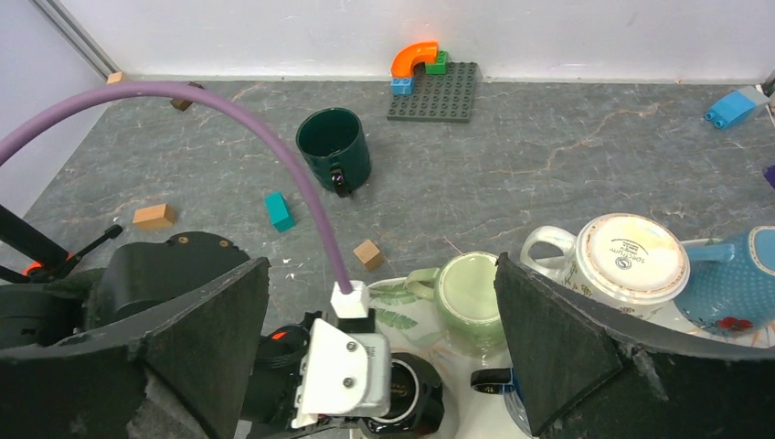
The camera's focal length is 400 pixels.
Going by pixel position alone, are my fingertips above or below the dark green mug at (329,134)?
In the camera image, the fingertips are below the dark green mug at (329,134).
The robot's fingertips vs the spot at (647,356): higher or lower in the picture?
The robot's fingertips are higher in the picture.
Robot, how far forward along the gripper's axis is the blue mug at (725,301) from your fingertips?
Estimated 8.6 cm.
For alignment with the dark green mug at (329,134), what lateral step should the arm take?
Best guess: 7.8 cm to the left.
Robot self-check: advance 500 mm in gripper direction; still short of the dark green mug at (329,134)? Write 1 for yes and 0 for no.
0
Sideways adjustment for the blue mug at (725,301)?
For the blue mug at (725,301): 30.8 cm to the right.
